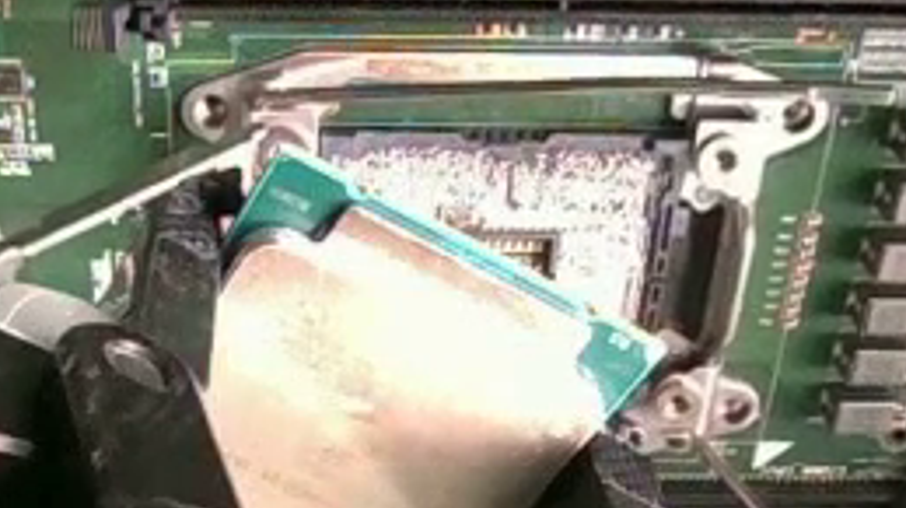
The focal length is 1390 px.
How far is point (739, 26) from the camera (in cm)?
21.0
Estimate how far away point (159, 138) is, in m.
0.226
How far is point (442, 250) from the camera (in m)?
0.138
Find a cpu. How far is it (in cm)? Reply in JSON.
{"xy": [400, 411], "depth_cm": 14.4}
